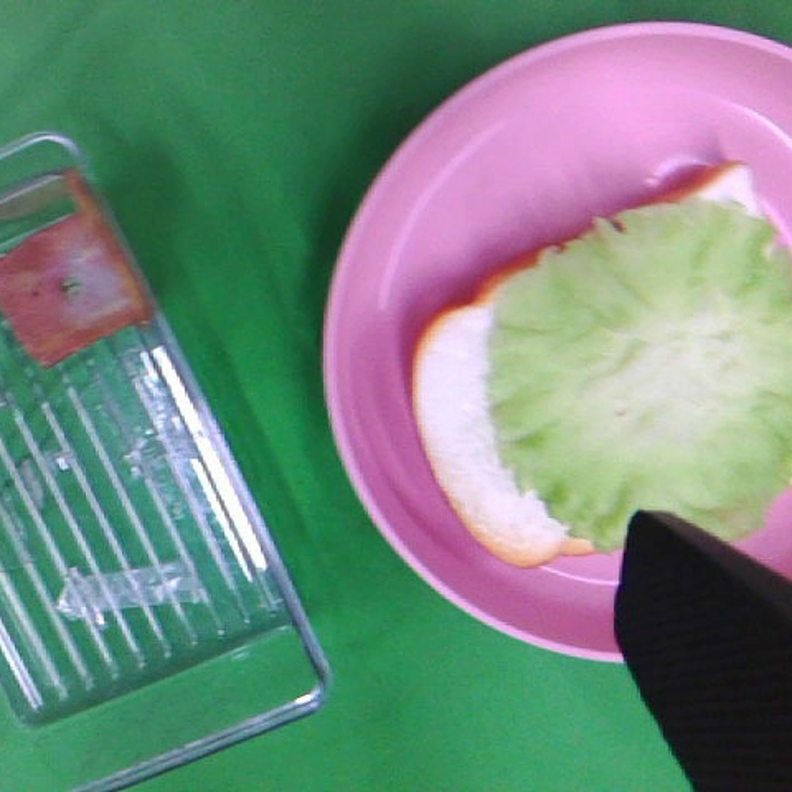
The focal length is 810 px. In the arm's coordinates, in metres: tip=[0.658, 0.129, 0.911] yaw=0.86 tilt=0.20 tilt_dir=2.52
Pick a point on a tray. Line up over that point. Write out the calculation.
Tray: pixel (144, 634)
Spot straight below the gripper: (292, 366)
Offset right in the picture ≈ -0.054 m
Offset up in the picture ≈ -0.104 m
Picture right, in the arm's axes = (cos(yaw), sin(yaw)) = (cos(0.86), sin(0.86)) = (0.652, 0.758)
Picture up, in the arm's axes = (-sin(yaw), cos(yaw)) = (-0.758, 0.652)
Move = offset right · picture right + offset up · picture up = -0.054 · (0.652, 0.758) + (-0.104) · (-0.758, 0.652) = (0.044, -0.109) m
Goal = tip + move = (0.658, 0.129) + (0.044, -0.109) = (0.702, 0.020) m
Length of the move = √(0.044² + (-0.109)²) = 0.118 m
Already lined up (within 0.02 m)? 0.118 ≥ 0.02, so no
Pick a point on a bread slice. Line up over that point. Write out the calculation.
Bread slice: pixel (507, 518)
Spot straight below the gripper: (292, 366)
Offset right in the picture ≈ 0.075 m
Offset up in the picture ≈ -0.047 m
Picture right, in the arm's axes = (cos(yaw), sin(yaw)) = (cos(0.86), sin(0.86)) = (0.652, 0.758)
Picture up, in the arm's axes = (-sin(yaw), cos(yaw)) = (-0.758, 0.652)
Move = offset right · picture right + offset up · picture up = 0.075 · (0.652, 0.758) + (-0.047) · (-0.758, 0.652) = (0.085, 0.026) m
Goal = tip + move = (0.658, 0.129) + (0.085, 0.026) = (0.743, 0.155) m
Length of the move = √(0.085² + 0.026²) = 0.089 m
Already lined up (within 0.02 m)? 0.089 ≥ 0.02, so no
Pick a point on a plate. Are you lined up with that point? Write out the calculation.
Plate: pixel (603, 116)
Spot straight below the gripper: (292, 366)
Offset right in the picture ≈ 0.102 m
Offset up in the picture ≈ 0.089 m
Picture right, in the arm's axes = (cos(yaw), sin(yaw)) = (cos(0.86), sin(0.86)) = (0.652, 0.758)
Picture up, in the arm's axes = (-sin(yaw), cos(yaw)) = (-0.758, 0.652)
Move = offset right · picture right + offset up · picture up = 0.102 · (0.652, 0.758) + 0.089 · (-0.758, 0.652) = (-0.001, 0.135) m
Goal = tip + move = (0.658, 0.129) + (-0.001, 0.135) = (0.657, 0.264) m
Length of the move = √((-0.001)² + 0.135²) = 0.135 m
Lined up (within 0.02 m)? 0.135 ≥ 0.02, so no
